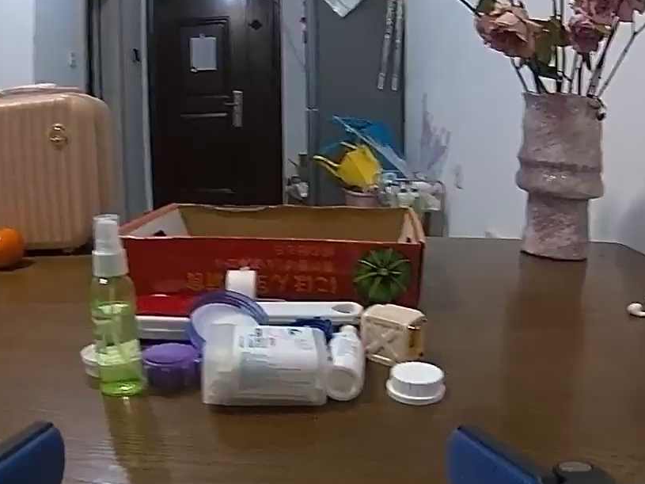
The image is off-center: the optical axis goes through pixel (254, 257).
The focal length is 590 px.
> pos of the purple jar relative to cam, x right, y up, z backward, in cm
-6.3, -5.9, -43.0
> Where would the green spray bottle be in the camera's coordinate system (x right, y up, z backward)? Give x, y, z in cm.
-9.9, -2.7, -40.2
